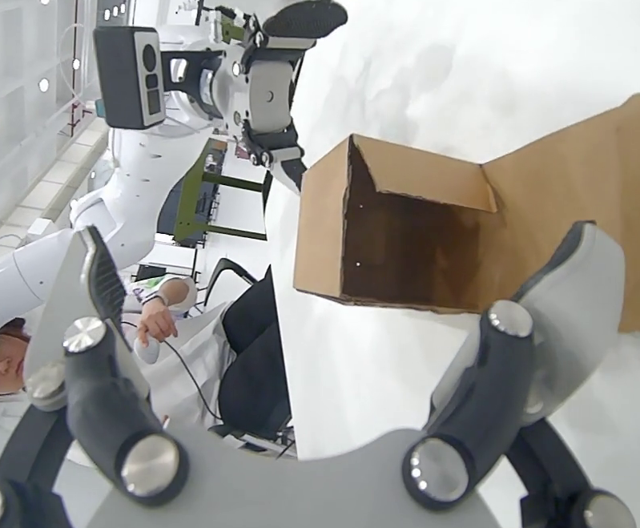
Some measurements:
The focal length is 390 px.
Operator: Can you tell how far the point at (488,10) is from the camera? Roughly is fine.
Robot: 20 cm
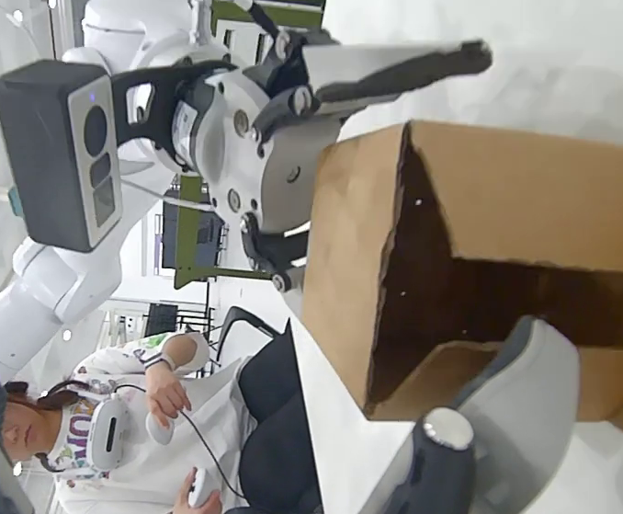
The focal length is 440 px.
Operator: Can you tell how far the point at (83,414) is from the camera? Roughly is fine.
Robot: 94 cm
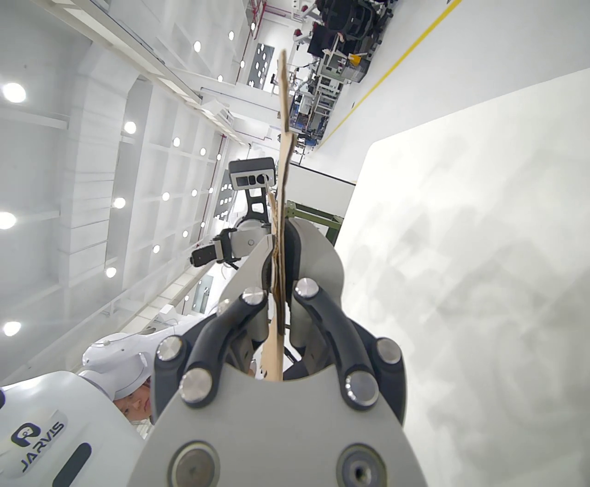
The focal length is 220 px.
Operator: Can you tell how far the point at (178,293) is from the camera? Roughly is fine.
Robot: 569 cm
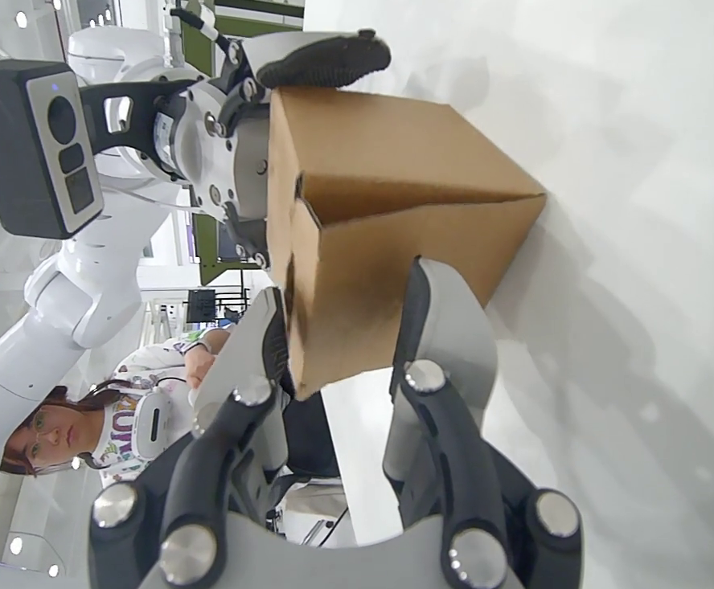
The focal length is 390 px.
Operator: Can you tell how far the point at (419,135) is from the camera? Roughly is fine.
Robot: 14 cm
